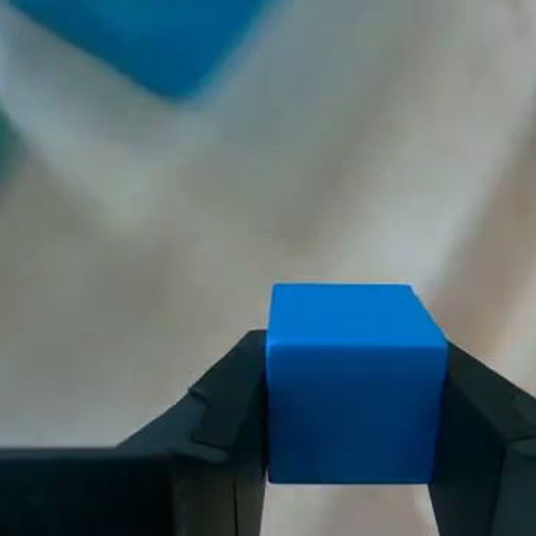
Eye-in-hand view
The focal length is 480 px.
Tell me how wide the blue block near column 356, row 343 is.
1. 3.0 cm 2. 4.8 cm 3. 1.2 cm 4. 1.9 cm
1. 3.0 cm
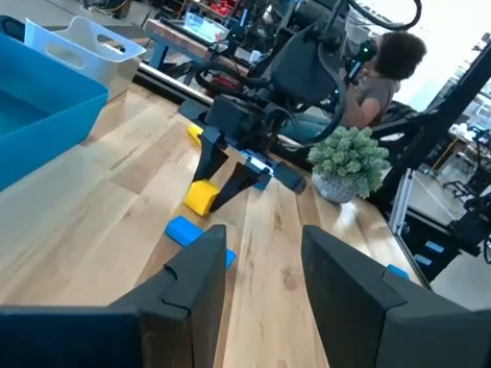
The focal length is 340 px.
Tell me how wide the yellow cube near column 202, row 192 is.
3.2 cm
